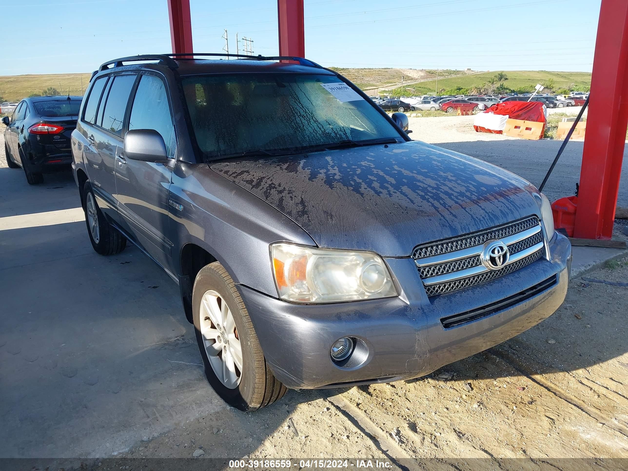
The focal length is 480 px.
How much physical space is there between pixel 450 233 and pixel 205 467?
5.05 ft

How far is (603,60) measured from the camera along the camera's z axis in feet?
14.4

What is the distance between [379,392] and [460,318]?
2.86 feet

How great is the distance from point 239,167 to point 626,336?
281 centimetres

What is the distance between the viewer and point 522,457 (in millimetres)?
2229

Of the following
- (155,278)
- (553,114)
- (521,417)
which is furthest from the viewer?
(553,114)

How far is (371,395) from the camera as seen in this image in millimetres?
2713

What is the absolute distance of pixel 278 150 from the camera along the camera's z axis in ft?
9.82

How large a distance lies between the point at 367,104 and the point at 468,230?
6.14 ft

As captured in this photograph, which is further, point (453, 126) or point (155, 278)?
point (453, 126)

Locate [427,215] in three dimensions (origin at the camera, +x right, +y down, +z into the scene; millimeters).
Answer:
(511, -92, 2178)

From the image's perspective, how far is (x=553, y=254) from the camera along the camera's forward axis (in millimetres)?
2586

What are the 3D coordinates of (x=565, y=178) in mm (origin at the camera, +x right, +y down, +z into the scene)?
(4560, -1038, 8789)

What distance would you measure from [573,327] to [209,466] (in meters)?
2.63

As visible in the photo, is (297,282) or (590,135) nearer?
(297,282)

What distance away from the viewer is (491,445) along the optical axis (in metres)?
2.30

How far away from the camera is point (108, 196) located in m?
4.18

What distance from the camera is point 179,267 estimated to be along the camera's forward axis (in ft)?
9.52

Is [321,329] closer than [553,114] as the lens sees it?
Yes

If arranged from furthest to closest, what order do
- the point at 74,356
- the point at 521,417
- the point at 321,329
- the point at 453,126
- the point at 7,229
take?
the point at 453,126
the point at 7,229
the point at 74,356
the point at 521,417
the point at 321,329

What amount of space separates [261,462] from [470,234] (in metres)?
1.42

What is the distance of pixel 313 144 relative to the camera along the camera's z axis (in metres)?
3.12

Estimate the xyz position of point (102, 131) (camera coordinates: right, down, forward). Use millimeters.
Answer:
(-1849, -910, 4238)
